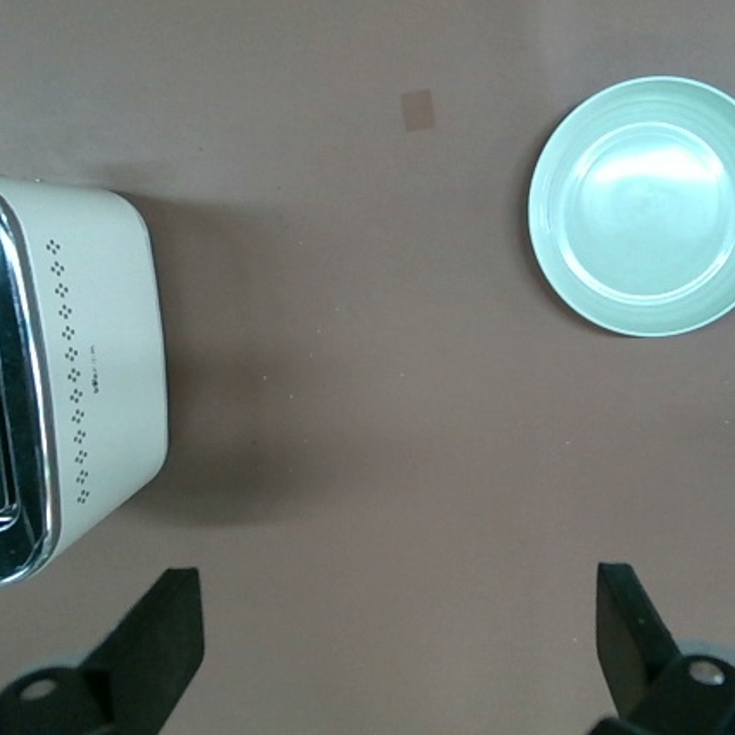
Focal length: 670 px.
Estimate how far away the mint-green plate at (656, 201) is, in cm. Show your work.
Real size ≈ 19.7 cm
Edge pixels: (656, 78), (656, 335)
Size in the image = 335 - 78 = 257 px
Distance = focal length × real size / size in the image = 670 × 19.7 / 257 = 51.4 cm
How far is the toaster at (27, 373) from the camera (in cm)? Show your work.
Real size ≈ 23.9 cm
Edge pixels: (27, 182), (27, 577)
Size in the image = 577 - 182 = 395 px
Distance = focal length × real size / size in the image = 670 × 23.9 / 395 = 40.5 cm
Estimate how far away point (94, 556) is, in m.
0.580
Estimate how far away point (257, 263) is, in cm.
54.6
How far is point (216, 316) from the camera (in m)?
0.552
